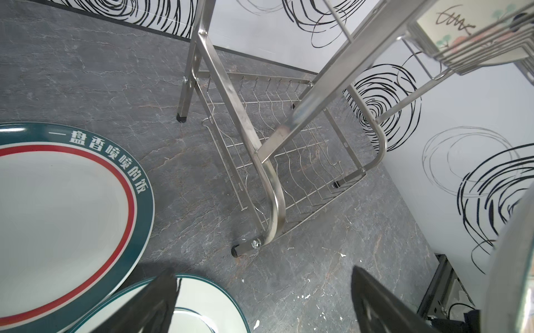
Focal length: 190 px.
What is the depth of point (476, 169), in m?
0.543
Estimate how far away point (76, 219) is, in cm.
20.0
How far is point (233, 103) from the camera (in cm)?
19.0
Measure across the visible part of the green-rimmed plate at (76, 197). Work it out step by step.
True span: about 18.6 cm
Opposite edges: (77, 128), (77, 319)
Span in the image = 319 - 128 = 191 px
